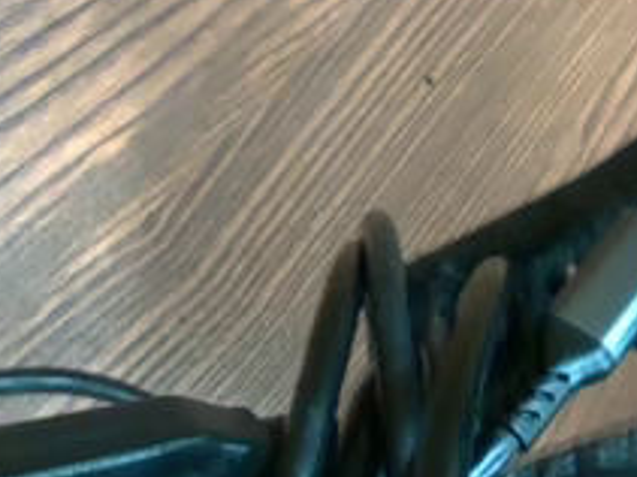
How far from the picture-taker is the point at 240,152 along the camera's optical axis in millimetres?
292

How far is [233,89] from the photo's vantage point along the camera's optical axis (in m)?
0.293

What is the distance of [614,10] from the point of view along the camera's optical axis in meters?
0.403

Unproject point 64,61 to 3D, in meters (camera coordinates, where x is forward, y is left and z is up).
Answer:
(0.265, 0.063, 0.044)

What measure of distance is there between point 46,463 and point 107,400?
156 mm

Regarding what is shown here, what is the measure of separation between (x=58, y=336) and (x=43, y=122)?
0.176ft

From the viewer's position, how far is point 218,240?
0.935 ft

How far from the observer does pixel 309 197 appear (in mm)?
305

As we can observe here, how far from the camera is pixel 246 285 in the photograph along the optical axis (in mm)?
289

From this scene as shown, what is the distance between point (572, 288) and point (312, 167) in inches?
7.14

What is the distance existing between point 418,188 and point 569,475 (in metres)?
0.216

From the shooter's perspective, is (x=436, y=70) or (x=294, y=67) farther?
(x=436, y=70)

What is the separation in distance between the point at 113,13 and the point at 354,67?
8.0 centimetres

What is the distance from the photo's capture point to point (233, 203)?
290mm

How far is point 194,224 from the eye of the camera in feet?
0.922

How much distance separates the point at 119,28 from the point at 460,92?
0.125 meters

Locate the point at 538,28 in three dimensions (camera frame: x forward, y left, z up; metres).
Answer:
(0.375, -0.084, 0.079)

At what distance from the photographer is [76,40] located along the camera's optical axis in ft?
0.877

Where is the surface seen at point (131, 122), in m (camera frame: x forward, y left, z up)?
(0.274, 0.049, 0.030)
